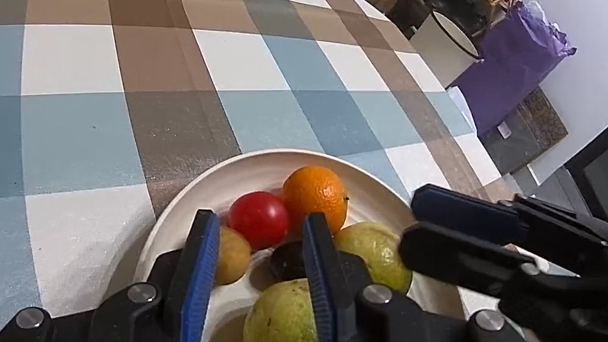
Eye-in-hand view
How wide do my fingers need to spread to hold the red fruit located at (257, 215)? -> 2.9 cm
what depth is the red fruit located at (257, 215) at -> 17.1 cm
